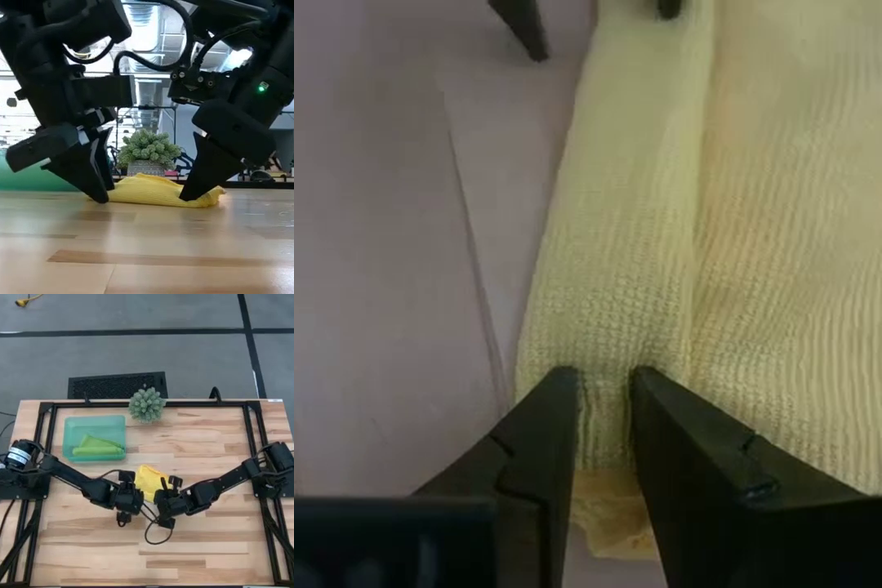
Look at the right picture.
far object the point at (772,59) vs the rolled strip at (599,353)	The point at (772,59).
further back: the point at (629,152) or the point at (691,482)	The point at (629,152).
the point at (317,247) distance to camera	10.3 cm.
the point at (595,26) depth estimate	12.6 cm.
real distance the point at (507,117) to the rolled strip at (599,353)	5.6 cm.
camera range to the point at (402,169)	10.9 cm.
